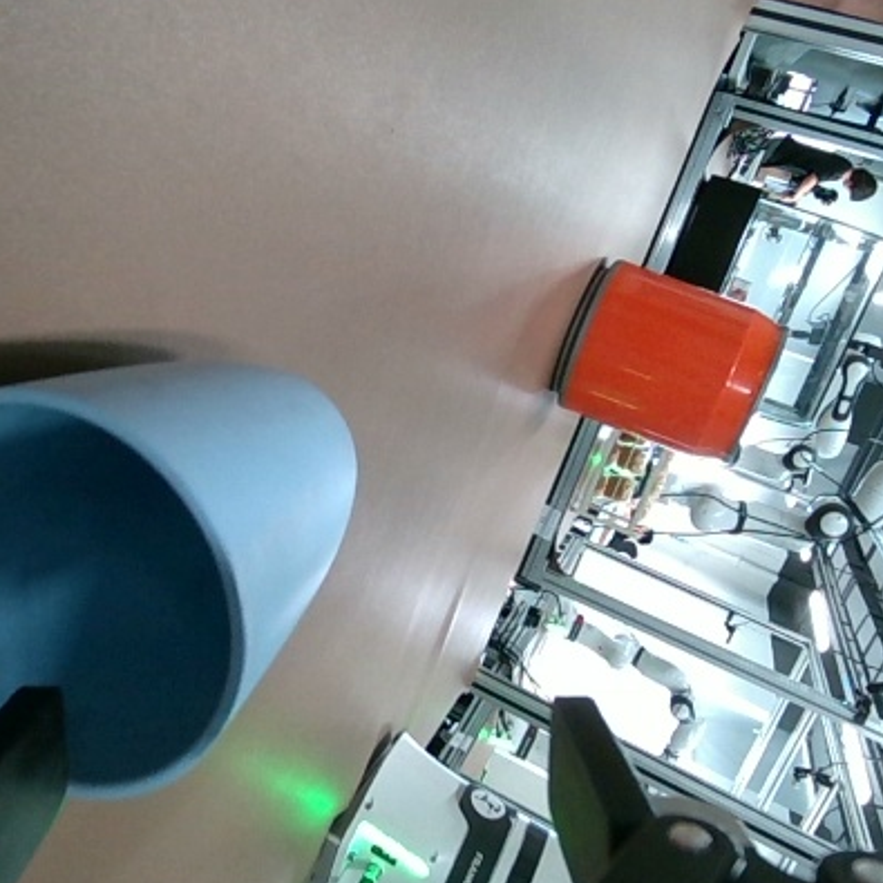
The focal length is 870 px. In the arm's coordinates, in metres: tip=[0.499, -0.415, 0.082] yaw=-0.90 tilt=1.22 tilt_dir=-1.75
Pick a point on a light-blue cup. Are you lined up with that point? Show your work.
Light-blue cup: pixel (115, 537)
Going straight down, the gripper lands at: (10, 579)
Gap right in the picture ≈ 0.025 m
Gap up in the picture ≈ -0.015 m, after correcting for the viewing angle (in raw pixels, the point is above the landing spot)
Picture right, in the arm's axes = (cos(yaw), sin(yaw)) = (cos(-0.90), sin(-0.90)) = (0.622, -0.783)
Picture up, in the arm's axes = (-sin(yaw), cos(yaw)) = (0.783, 0.622)
Move = gap right · picture right + gap up · picture up = 0.025 · (0.622, -0.783) + (-0.015) · (0.783, 0.622) = (0.004, -0.029) m
New position = tip + move = (0.499, -0.415) + (0.004, -0.029) = (0.503, -0.444) m
Length of the move = √(0.004² + (-0.029)²) = 0.029 m
Lined up (within 0.02 m)? 0.029 ≥ 0.02, so no
